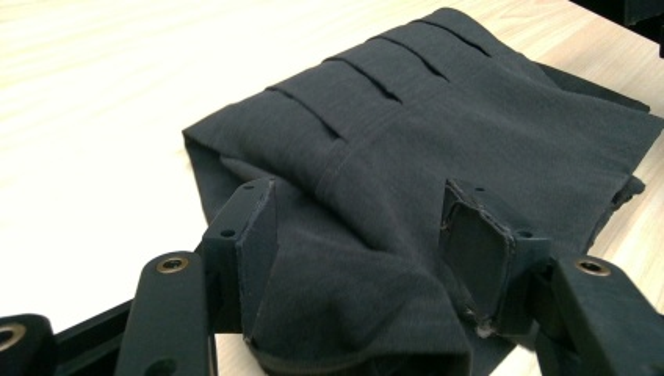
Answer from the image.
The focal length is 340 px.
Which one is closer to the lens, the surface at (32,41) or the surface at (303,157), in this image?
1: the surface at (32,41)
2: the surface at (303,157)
2
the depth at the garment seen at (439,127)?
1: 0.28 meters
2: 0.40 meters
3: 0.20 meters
3
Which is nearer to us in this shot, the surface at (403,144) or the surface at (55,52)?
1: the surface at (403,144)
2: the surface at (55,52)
1
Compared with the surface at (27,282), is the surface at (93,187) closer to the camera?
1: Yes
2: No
2
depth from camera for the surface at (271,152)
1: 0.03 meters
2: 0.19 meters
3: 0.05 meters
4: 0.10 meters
2
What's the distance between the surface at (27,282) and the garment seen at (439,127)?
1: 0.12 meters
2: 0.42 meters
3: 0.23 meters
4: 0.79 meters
3
